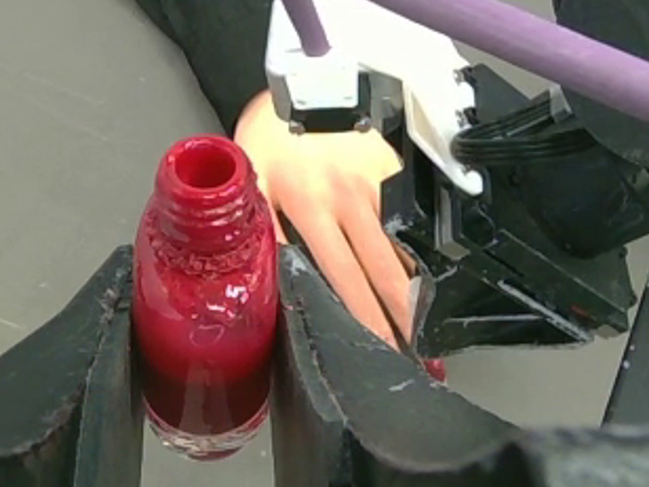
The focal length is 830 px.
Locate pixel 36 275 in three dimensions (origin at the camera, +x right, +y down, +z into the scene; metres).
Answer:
(-0.149, 0.017, 0.415)

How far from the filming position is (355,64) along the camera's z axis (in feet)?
0.769

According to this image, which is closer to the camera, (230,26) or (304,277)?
(304,277)

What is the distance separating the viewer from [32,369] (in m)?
0.089

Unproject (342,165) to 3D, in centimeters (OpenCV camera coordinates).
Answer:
(0.8, -4.0, 42.5)

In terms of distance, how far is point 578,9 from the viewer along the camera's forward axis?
0.189 metres

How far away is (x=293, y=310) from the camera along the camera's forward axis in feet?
0.376

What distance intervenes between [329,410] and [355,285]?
0.329 metres

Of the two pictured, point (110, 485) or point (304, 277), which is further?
point (304, 277)

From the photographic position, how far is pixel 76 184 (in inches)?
17.49

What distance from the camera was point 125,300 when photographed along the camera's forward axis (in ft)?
0.383

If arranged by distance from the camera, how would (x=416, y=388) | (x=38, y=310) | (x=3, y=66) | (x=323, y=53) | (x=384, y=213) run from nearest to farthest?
(x=416, y=388)
(x=323, y=53)
(x=384, y=213)
(x=38, y=310)
(x=3, y=66)

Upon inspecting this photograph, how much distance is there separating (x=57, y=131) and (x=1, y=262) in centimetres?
8.9

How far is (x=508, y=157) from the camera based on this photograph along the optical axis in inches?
10.06

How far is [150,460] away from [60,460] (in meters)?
0.329

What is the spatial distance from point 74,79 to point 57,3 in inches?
2.71

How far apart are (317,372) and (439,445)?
2.5 cm

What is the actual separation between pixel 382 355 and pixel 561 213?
0.595 feet

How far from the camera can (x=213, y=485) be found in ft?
1.236

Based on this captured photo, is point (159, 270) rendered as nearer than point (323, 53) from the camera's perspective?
Yes

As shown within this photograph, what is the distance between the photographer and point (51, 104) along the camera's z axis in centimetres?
47.0

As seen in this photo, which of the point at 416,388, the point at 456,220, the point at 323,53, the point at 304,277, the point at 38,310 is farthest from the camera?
the point at 38,310

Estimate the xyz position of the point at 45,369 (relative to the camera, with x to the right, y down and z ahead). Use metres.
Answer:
(-0.031, 0.014, 0.089)
